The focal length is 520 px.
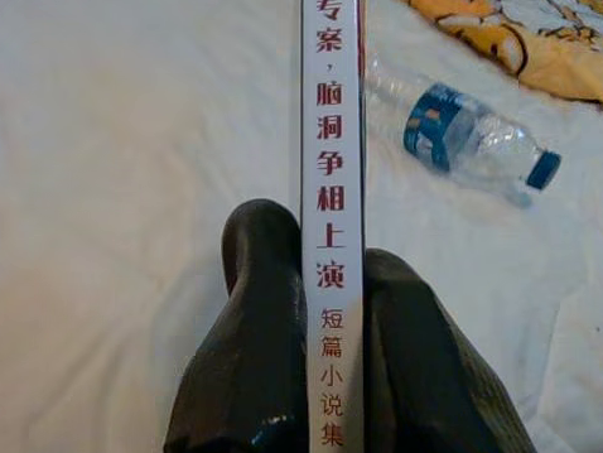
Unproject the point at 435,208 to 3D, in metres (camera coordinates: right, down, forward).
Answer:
(0.102, -0.013, 0.397)

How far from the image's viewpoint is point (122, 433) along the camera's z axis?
0.743ft

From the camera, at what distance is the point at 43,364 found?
232 mm

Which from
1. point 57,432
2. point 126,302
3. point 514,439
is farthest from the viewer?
point 126,302

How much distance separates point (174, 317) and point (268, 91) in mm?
249

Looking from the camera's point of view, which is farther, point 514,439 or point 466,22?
point 466,22

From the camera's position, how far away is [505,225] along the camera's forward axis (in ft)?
1.34

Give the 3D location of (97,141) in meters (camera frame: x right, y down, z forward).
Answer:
(-0.139, -0.057, 0.346)

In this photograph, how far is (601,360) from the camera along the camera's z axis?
0.36m

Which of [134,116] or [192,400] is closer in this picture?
[192,400]

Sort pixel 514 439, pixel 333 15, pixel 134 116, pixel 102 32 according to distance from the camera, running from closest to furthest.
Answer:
pixel 514 439, pixel 333 15, pixel 134 116, pixel 102 32

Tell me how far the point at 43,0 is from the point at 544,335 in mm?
504

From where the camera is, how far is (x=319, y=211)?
80 millimetres

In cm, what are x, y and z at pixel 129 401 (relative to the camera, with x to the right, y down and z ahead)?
(-7.9, 8.1, 23.5)

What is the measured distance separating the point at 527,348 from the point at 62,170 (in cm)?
31.9

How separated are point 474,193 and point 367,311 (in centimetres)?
36.6

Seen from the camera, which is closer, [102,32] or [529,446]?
[529,446]

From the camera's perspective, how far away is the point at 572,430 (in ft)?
1.09

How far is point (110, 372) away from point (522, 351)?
0.827ft

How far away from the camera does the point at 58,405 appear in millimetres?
223

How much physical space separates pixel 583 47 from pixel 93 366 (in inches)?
29.03

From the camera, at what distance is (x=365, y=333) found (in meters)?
0.08

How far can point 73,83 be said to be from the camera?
1.265ft
